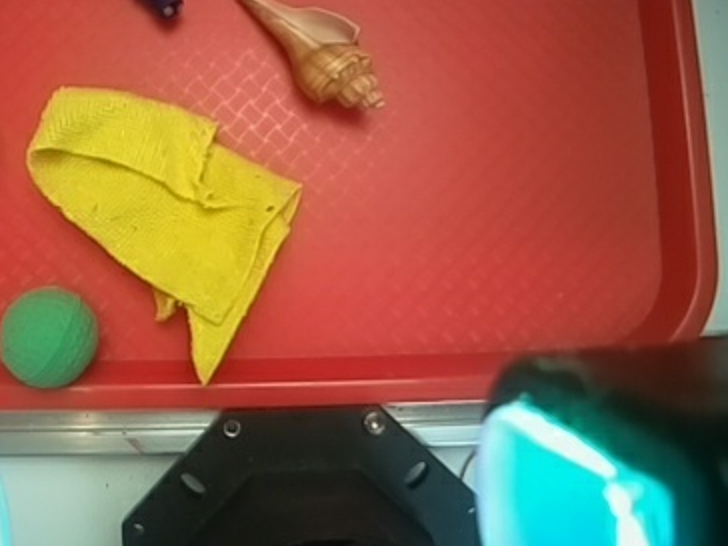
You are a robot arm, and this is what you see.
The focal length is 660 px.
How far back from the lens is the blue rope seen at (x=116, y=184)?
no blue rope visible
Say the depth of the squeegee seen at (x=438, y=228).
squeegee not found
If you stretched a string from the spot at (x=85, y=517) straight to the red tray seen at (x=523, y=233), how long would it be?
228mm
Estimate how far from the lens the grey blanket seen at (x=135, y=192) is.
grey blanket not found
